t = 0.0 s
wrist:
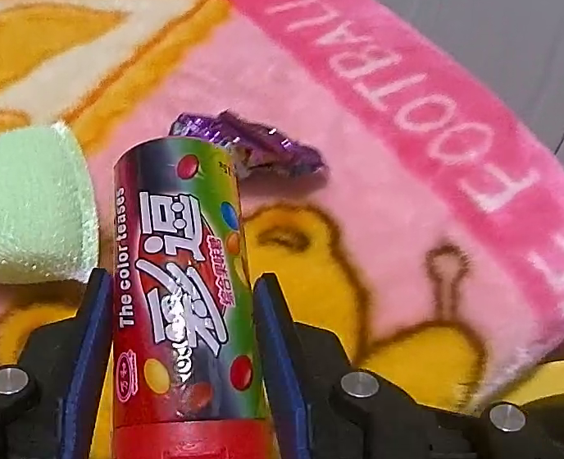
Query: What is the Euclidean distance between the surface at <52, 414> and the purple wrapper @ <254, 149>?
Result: 17.5 cm.
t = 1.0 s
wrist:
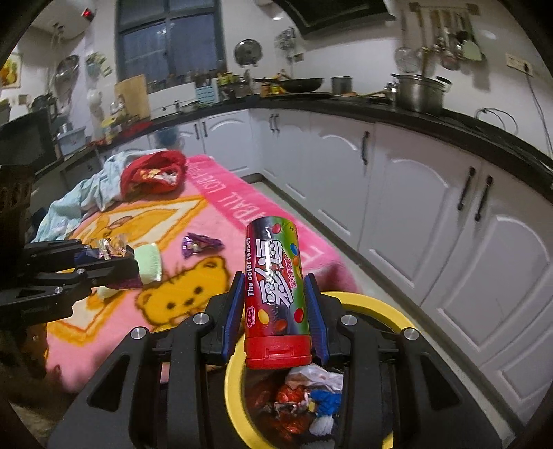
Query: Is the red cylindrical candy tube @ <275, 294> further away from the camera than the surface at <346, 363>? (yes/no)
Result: Yes.
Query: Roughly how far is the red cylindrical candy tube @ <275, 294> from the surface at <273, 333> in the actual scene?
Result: 2.0 cm.
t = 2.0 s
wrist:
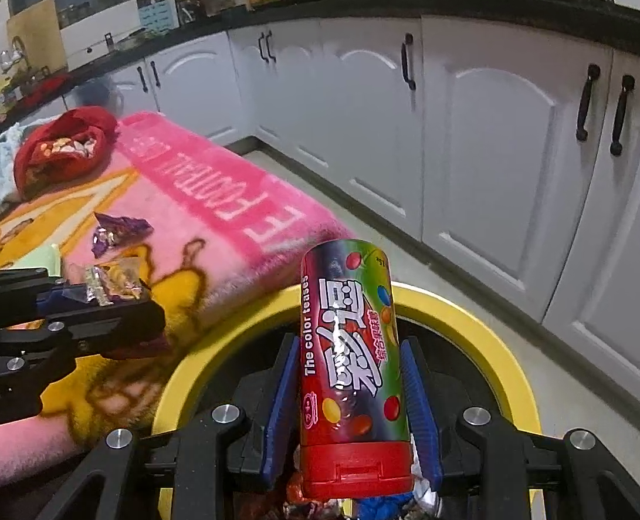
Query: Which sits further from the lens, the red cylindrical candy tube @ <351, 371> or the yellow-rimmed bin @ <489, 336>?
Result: The yellow-rimmed bin.
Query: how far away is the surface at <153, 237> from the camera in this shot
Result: 33.3 cm.
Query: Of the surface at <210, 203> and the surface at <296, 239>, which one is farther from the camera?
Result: The surface at <210, 203>.
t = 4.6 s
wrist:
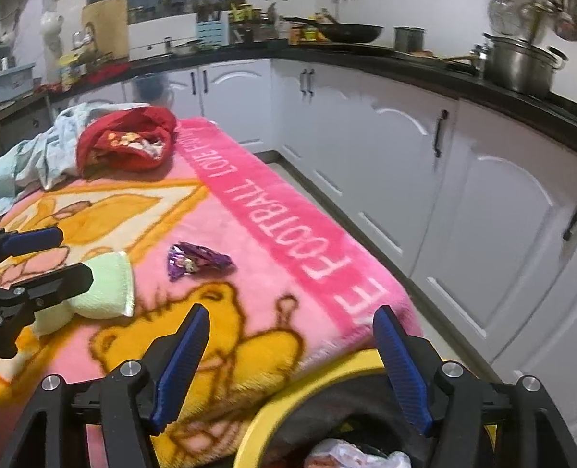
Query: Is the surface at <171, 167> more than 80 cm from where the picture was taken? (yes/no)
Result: No.
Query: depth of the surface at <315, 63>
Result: 108.0 cm.
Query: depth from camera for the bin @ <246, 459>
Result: 18.9 cm.
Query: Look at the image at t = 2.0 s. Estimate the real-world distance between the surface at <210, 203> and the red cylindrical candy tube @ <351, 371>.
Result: 30.4 cm.
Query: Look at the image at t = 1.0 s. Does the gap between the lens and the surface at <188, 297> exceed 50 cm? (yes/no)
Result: No.
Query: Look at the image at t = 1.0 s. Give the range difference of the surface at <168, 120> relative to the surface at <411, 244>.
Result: 69.8 cm.
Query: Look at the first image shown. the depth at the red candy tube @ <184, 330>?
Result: 10.3 cm.
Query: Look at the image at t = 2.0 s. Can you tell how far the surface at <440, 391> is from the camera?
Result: 8.8 cm.
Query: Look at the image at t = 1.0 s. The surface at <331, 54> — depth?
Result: 115.4 cm.
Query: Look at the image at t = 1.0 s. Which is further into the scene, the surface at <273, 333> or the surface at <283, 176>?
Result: The surface at <283, 176>.
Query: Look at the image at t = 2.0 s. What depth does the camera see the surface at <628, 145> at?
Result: 35.1 cm.
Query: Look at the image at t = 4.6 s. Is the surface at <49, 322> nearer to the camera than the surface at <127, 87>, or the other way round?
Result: The surface at <49, 322>.
